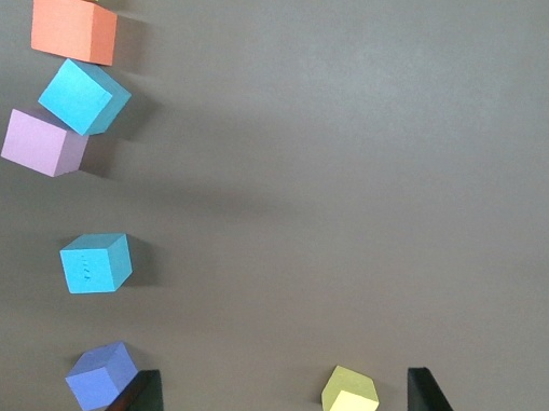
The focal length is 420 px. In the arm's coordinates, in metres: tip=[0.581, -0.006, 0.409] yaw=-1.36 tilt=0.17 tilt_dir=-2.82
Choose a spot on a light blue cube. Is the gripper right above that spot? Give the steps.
Light blue cube: at (96, 260)
Spot straight below the gripper: (295, 182)
Error right in the image: about -0.250 m
Error up in the image: about -0.082 m
Image right, in the arm's axes = (cos(yaw), sin(yaw)) = (cos(-1.36), sin(-1.36)) = (0.209, -0.978)
Image up, in the arm's axes = (-sin(yaw), cos(yaw)) = (0.978, 0.209)
Move = error right * image right + error up * image up = -0.250 * (0.209, -0.978) + (-0.082) * (0.978, 0.209) = (-0.132, 0.227) m
Goal = tip + move = (0.581, -0.006) + (-0.132, 0.227) = (0.449, 0.221) m
Length of the move = sqrt((-0.132)^2 + 0.227^2) = 0.263 m
Lined up (within 0.02 m)? 0.263 >= 0.02, so no
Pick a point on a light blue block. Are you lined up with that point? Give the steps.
Light blue block: at (84, 97)
Spot straight below the gripper: (295, 182)
Error right in the image: about -0.231 m
Error up in the image: about 0.113 m
Image right, in the arm's axes = (cos(yaw), sin(yaw)) = (cos(-1.36), sin(-1.36)) = (0.209, -0.978)
Image up, in the arm's axes = (-sin(yaw), cos(yaw)) = (0.978, 0.209)
Move = error right * image right + error up * image up = -0.231 * (0.209, -0.978) + 0.113 * (0.978, 0.209) = (0.062, 0.250) m
Goal = tip + move = (0.581, -0.006) + (0.062, 0.250) = (0.643, 0.244) m
Length of the move = sqrt(0.062^2 + 0.250^2) = 0.258 m
Lined up (within 0.02 m)? 0.258 >= 0.02, so no
